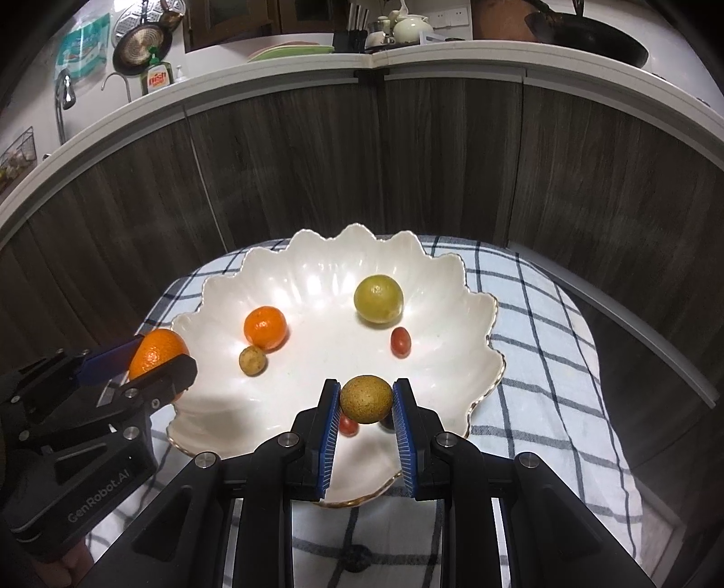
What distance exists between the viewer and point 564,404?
0.193 meters

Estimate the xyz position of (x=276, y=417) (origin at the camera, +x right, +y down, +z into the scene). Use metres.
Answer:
(-0.075, 0.089, 0.215)

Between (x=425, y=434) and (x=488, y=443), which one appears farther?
(x=488, y=443)

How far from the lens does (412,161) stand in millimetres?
583

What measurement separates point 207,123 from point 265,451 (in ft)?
1.867

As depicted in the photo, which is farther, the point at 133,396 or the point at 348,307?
the point at 348,307

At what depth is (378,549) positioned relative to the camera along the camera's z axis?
0.452ft

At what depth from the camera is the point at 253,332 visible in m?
0.253

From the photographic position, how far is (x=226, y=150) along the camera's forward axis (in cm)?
43.2

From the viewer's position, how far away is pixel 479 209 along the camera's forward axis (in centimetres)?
51.0

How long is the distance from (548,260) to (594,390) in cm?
31.8

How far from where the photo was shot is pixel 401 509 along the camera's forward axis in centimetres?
16.0

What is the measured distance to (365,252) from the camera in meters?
0.307

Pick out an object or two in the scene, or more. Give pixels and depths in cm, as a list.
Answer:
- orange (156, 353): 12.0 cm
- small brownish-yellow round fruit (365, 398): 10.6 cm
- mandarin (266, 327): 25.4 cm
- smaller brownish fruit (253, 360): 23.9 cm
- bowl (479, 308): 21.7 cm

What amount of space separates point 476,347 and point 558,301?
182 mm

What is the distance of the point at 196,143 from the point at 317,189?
30.8 cm

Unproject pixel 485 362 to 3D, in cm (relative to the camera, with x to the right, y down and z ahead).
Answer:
(8.4, 3.6, 18.2)

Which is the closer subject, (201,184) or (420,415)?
(420,415)
